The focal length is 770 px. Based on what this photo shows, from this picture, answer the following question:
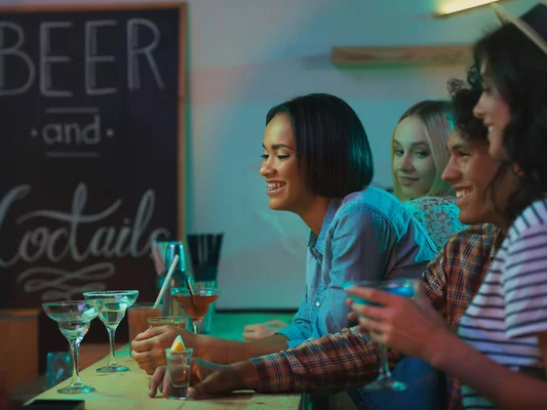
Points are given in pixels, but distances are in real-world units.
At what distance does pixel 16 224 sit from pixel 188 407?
282cm

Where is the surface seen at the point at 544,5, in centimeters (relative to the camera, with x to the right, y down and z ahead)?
(50, -37, 143)

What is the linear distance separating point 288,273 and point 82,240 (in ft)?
3.67

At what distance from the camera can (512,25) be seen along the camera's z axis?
4.85ft

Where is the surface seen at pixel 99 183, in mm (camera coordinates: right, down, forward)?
(-934, -113, 4127)

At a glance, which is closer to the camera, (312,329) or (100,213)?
(312,329)

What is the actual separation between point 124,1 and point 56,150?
88cm

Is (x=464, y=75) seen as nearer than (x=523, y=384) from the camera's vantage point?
No

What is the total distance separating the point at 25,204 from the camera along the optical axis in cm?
415

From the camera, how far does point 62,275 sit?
163 inches

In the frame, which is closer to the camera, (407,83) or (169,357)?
(169,357)

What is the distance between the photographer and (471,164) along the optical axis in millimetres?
1688

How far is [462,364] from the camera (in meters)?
1.35

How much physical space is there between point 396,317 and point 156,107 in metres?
2.94

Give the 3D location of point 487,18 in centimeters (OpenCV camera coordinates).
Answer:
(112, -97, 404)

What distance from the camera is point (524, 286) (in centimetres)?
129

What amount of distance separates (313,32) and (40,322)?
2.07 meters

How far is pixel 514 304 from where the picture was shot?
1.30 meters

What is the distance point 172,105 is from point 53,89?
2.17 feet

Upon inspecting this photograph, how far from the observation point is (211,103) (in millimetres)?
4124

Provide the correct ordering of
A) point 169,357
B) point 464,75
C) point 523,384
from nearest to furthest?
point 523,384, point 169,357, point 464,75

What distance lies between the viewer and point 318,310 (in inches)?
91.1

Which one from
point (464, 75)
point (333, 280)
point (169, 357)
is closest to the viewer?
point (169, 357)
